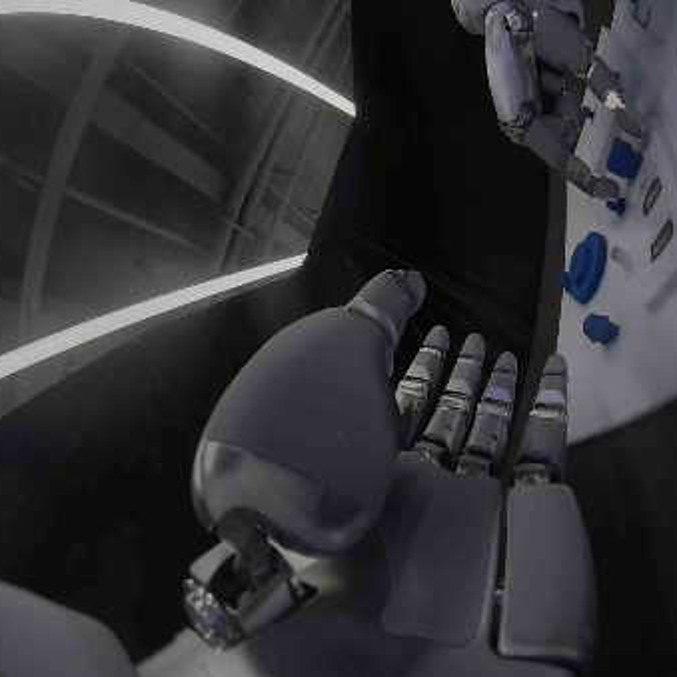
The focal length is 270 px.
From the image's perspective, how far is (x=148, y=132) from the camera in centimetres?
150.5

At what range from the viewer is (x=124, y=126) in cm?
134.3

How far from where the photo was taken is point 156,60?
1.307 m

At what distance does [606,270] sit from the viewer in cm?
14.1
